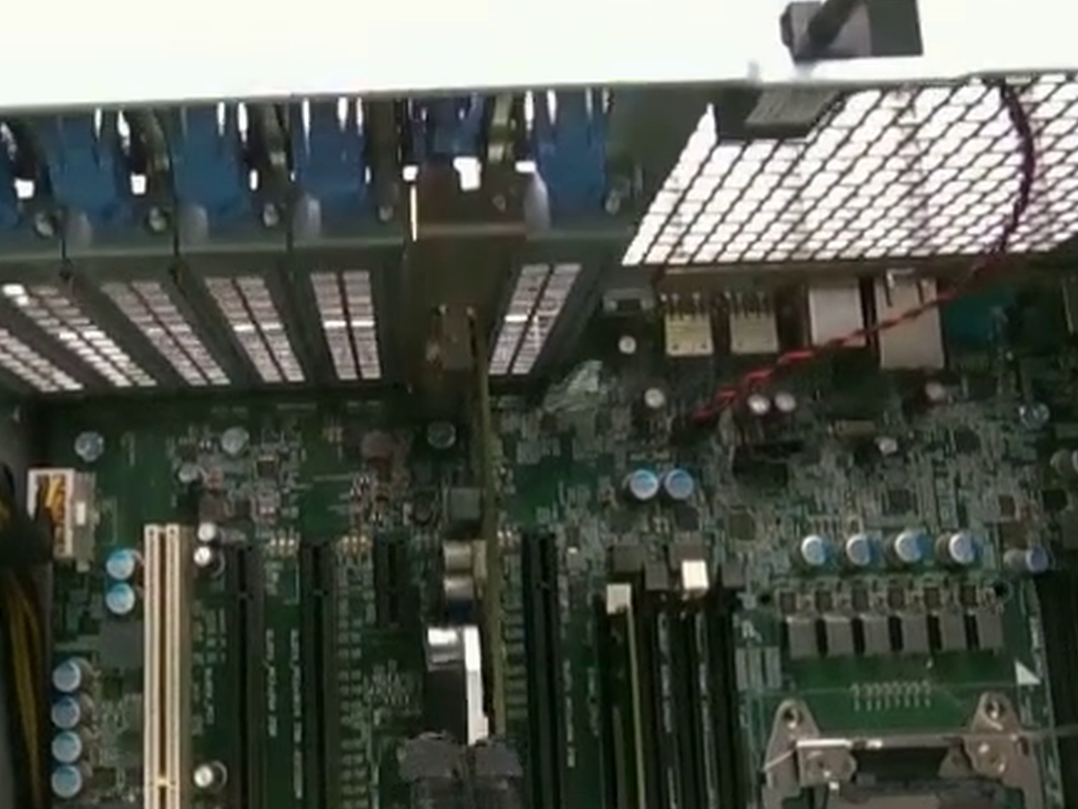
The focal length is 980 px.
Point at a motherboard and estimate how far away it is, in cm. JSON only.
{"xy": [765, 633], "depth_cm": 27.0}
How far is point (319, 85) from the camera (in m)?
0.135
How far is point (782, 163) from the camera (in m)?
0.195
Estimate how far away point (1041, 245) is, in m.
0.246
